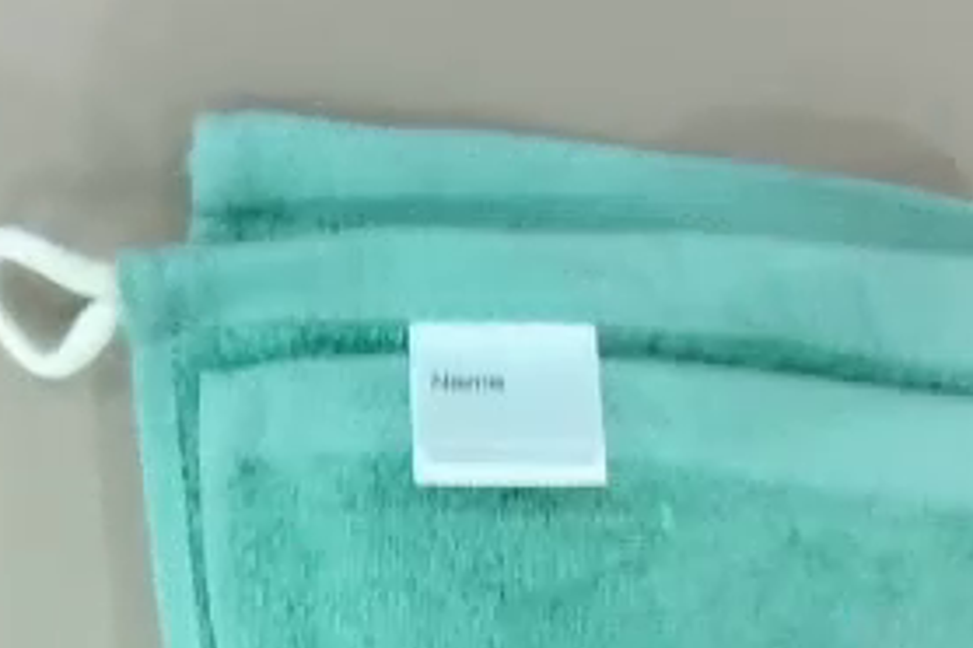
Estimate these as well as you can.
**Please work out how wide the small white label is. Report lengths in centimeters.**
3.2

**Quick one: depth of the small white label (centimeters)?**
21.4

